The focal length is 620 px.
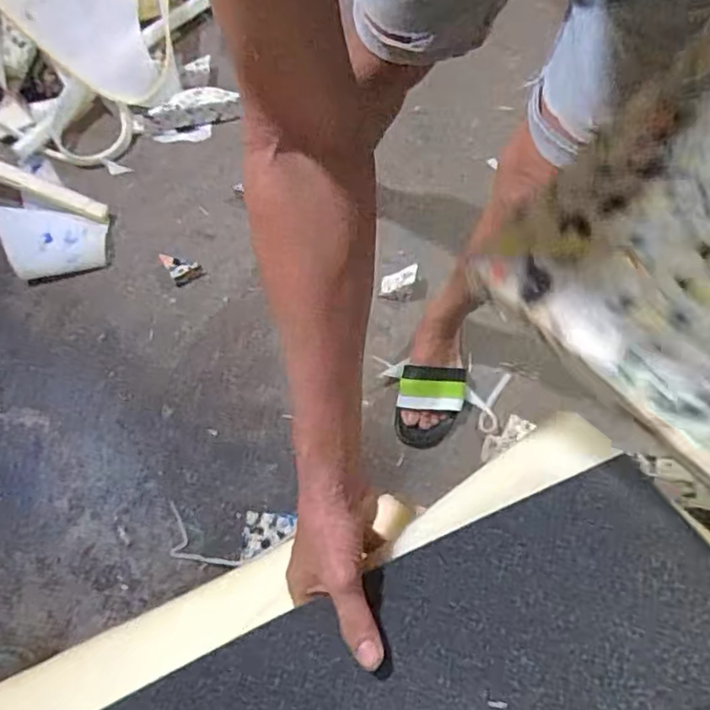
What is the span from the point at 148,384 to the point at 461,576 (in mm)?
760

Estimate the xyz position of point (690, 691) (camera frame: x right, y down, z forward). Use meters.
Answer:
(0.218, 0.219, 0.413)

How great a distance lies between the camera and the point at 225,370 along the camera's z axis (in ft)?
3.572

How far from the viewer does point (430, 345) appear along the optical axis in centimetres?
100.2

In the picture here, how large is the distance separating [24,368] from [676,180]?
1.052 m

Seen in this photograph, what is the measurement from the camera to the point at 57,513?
3.203ft

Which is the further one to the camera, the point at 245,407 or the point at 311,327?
the point at 245,407

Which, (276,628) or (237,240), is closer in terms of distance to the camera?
(276,628)

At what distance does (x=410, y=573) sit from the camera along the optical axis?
455 mm

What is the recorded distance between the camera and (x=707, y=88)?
0.394 m

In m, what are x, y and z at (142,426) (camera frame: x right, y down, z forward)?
(-0.364, 0.122, 1.040)

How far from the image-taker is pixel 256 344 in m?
1.096

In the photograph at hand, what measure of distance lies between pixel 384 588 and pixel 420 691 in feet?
0.225

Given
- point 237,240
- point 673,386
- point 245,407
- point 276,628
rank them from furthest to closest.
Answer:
point 237,240, point 245,407, point 276,628, point 673,386

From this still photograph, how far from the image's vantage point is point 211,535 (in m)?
0.966

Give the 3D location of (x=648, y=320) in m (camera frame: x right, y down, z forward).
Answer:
(0.164, -0.019, 0.360)

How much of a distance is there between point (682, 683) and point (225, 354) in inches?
33.33

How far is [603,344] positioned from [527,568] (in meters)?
0.194

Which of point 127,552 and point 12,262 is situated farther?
point 12,262

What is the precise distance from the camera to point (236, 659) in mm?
423

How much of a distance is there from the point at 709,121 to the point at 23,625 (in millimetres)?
1031

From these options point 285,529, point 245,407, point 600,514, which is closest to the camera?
point 600,514

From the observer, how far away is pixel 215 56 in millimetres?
1383
